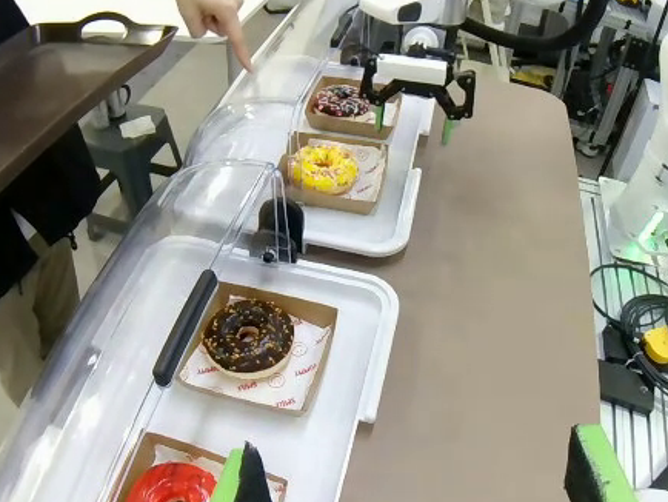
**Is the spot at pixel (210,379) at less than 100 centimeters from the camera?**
Yes

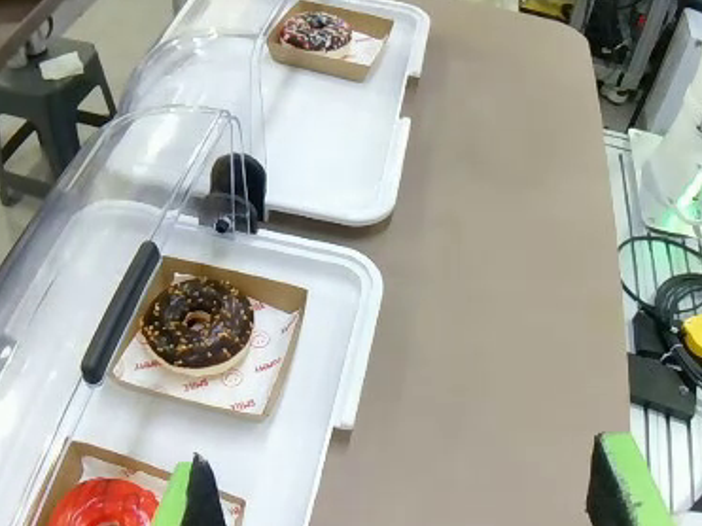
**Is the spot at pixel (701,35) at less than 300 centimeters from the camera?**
Yes

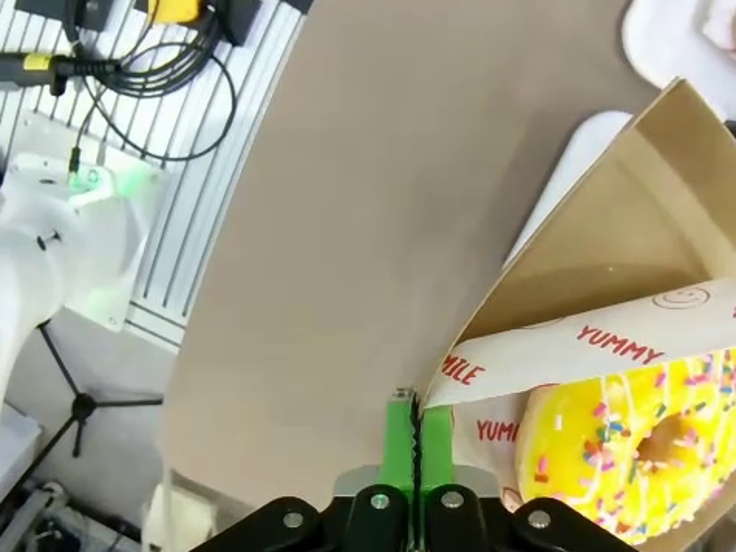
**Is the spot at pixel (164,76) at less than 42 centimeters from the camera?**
No

